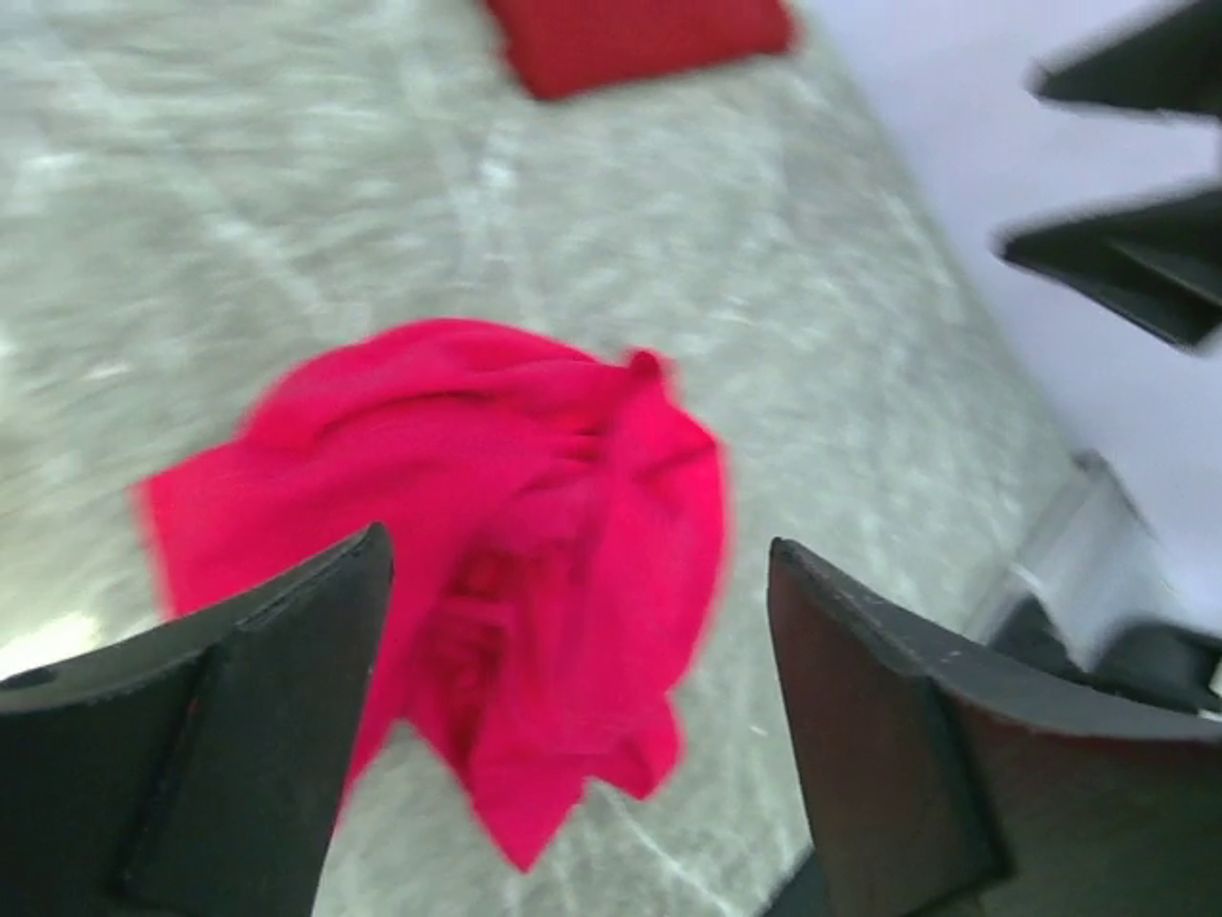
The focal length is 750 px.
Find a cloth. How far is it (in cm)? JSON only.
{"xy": [537, 476], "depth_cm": 32.2}
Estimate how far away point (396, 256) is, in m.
0.397
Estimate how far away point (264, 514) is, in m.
0.294
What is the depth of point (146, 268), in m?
0.338
